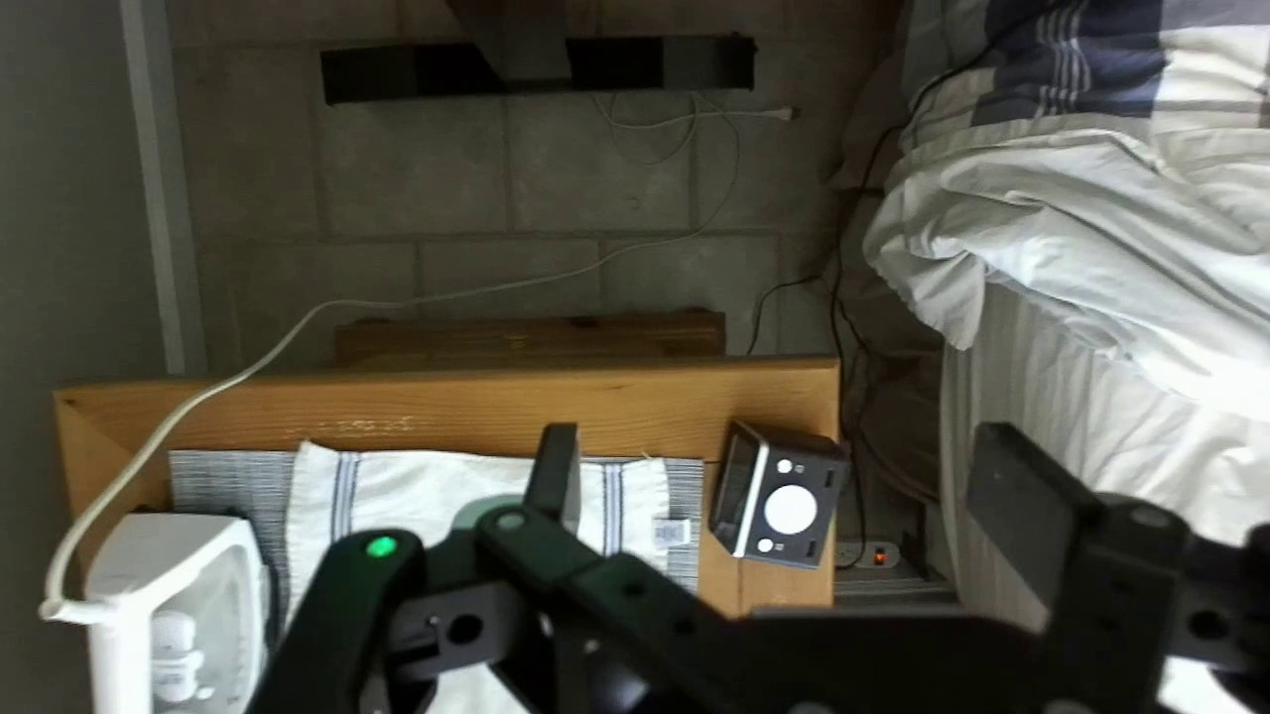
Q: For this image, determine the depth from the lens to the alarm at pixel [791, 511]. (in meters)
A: 0.562
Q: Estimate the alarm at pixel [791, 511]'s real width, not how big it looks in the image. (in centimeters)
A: 9.6
